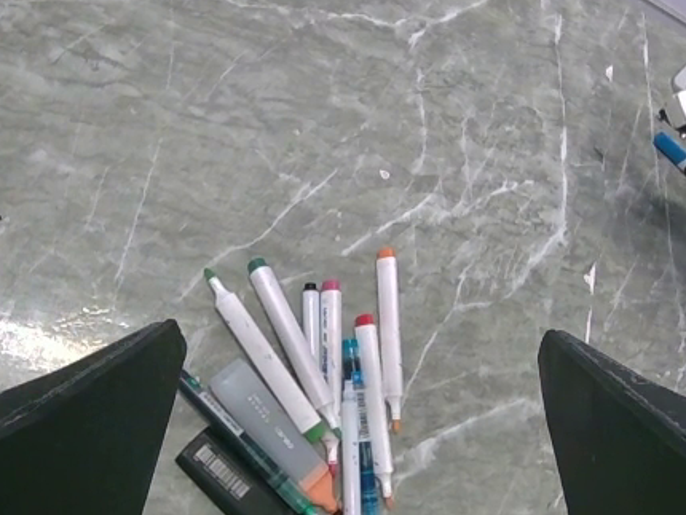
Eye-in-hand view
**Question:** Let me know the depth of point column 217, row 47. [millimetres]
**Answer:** 405 mm

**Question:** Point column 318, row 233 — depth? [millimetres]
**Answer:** 392 mm

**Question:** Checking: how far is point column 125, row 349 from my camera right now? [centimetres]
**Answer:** 12 cm

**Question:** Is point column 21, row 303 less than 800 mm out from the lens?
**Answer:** yes

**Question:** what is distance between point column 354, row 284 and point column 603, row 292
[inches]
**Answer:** 8 in

